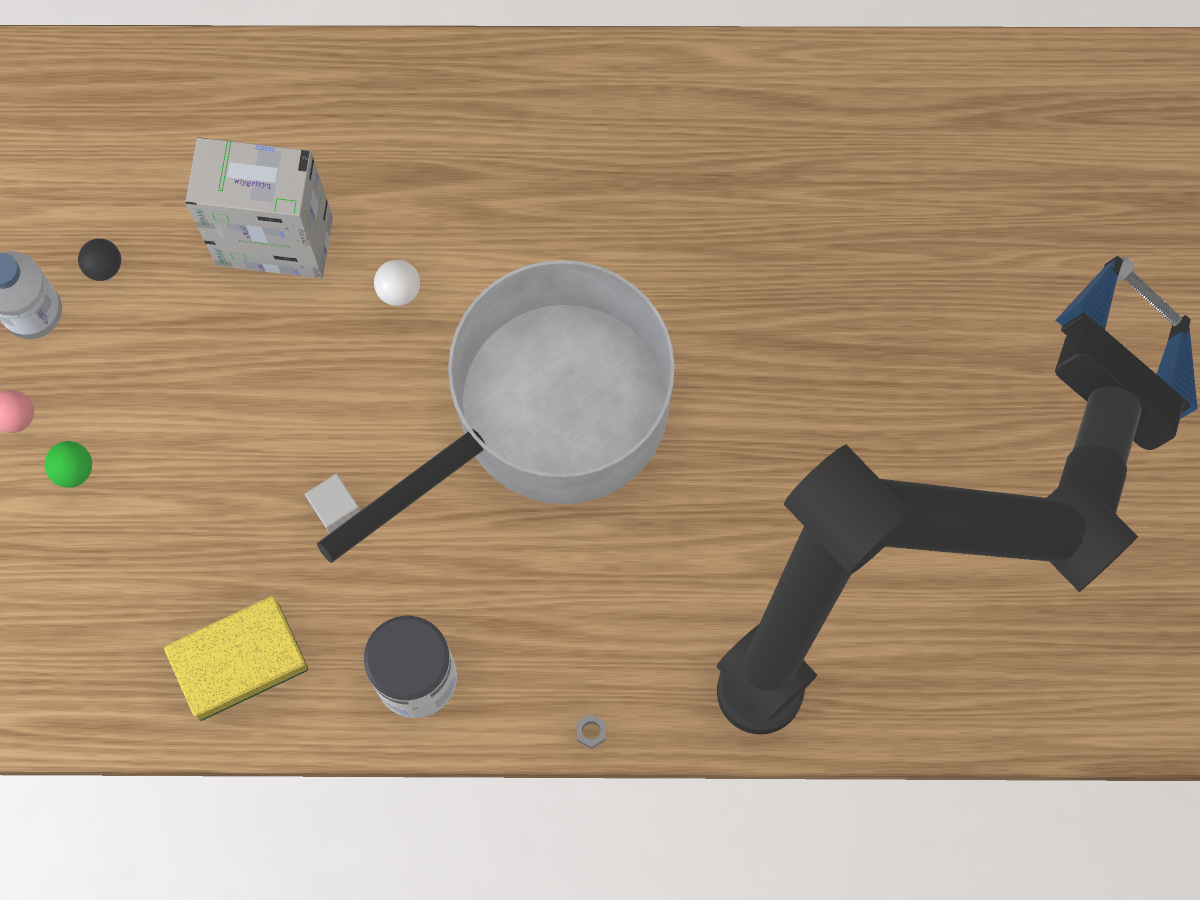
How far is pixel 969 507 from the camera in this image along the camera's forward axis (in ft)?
5.578

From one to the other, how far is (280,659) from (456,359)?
31.0 centimetres

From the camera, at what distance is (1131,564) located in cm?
227.1

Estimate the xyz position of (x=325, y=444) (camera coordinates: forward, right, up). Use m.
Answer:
(2.306, -0.254, 0.005)

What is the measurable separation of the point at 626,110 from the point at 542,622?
0.503m

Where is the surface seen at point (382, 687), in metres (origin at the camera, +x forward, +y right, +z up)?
(2.137, -0.186, -0.204)

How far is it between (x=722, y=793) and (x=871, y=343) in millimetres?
727

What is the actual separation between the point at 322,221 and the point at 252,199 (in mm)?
130

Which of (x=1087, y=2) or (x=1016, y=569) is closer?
(x=1016, y=569)

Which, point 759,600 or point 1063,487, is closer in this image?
point 1063,487

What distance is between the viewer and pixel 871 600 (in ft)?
7.429

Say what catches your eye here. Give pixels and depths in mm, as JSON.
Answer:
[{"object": "ball", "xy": [68, 464], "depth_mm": 2260}, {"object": "nut", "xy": [589, 721], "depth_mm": 2226}]

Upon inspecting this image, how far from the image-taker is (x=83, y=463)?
226.8 cm

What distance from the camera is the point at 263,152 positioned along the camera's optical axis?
219.4 centimetres

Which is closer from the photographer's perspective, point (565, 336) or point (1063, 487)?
point (1063, 487)

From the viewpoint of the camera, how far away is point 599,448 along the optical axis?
7.541 feet

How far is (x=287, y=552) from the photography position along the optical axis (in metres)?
2.280

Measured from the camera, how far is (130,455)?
230.5 centimetres
